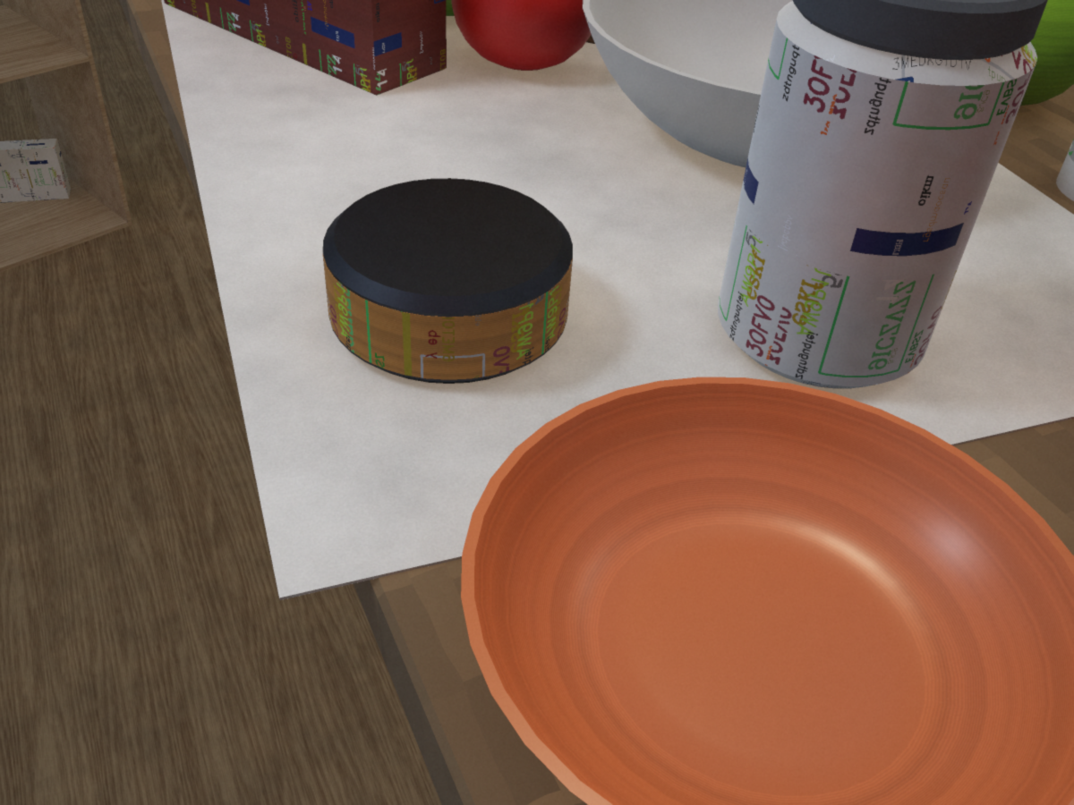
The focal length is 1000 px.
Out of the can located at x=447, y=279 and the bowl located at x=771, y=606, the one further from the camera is the can.
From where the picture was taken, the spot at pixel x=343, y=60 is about 507 mm away.
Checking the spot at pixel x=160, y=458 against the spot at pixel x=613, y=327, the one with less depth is the spot at pixel x=613, y=327.
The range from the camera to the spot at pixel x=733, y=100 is 398 mm.
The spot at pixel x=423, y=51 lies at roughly 515 mm from the camera.
